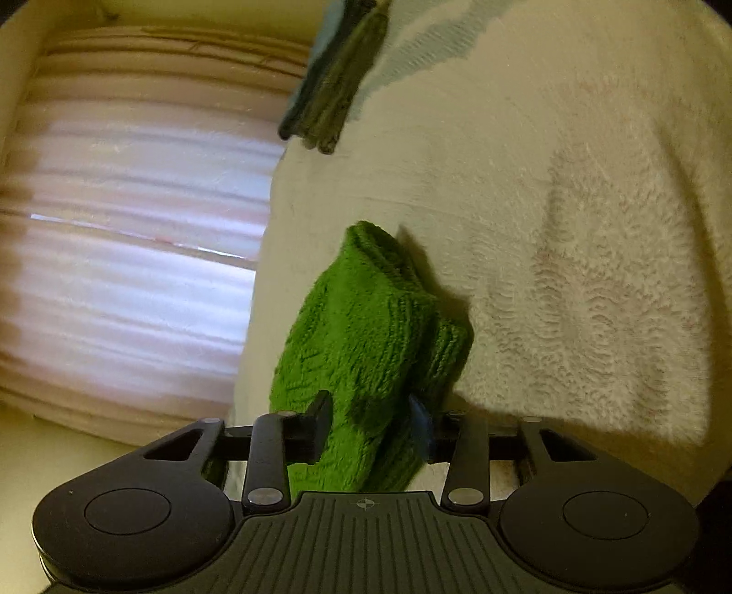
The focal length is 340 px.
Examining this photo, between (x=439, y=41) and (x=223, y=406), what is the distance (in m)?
2.04

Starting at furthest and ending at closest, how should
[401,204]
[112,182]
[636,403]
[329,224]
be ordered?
[112,182] > [329,224] > [401,204] > [636,403]

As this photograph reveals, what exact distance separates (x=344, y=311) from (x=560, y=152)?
5.45 inches

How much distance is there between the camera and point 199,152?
5.013ft

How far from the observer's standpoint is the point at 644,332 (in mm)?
77

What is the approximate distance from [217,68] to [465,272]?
204.5cm

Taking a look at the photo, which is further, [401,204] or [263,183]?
[263,183]

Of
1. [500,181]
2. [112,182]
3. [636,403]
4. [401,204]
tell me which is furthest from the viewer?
[112,182]

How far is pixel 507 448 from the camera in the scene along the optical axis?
0.279 feet

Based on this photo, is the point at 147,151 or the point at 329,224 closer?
the point at 329,224

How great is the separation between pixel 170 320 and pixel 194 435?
192.8 centimetres

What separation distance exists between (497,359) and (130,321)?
2045 millimetres

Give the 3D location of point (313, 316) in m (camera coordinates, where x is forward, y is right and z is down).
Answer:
(0.270, -0.045, -0.001)

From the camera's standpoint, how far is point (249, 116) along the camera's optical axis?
155.6 centimetres

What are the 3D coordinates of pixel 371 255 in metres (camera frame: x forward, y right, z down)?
(0.200, 0.002, -0.036)

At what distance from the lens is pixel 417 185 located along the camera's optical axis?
235 mm

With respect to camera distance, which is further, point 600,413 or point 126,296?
point 126,296

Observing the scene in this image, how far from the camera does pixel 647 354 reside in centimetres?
7.5

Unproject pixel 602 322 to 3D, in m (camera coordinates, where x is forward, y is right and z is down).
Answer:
(0.091, 0.075, 0.002)

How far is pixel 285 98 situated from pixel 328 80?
143.9cm

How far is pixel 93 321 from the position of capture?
4.976ft

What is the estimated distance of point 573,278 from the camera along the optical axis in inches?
4.06

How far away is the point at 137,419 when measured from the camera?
171.2cm
